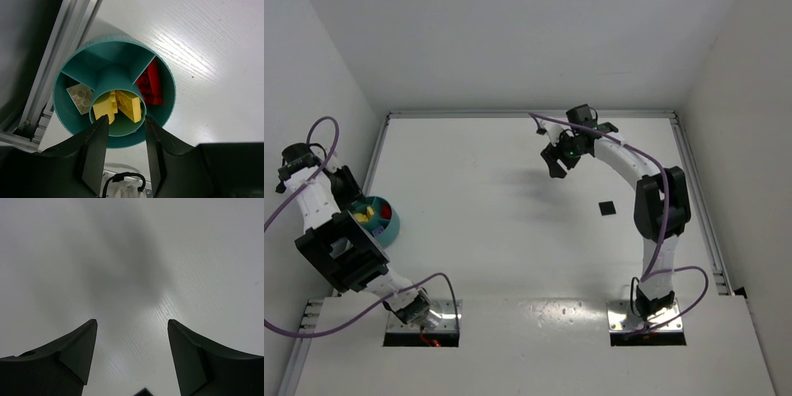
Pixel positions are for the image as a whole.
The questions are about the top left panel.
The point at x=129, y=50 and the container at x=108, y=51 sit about 1.2 in from each other.
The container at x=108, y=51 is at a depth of 9.2 in.
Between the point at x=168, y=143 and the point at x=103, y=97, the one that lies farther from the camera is the point at x=103, y=97.
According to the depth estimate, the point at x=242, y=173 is 1.2 in from the camera.
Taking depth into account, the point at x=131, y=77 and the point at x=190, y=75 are 5.8 in apart.
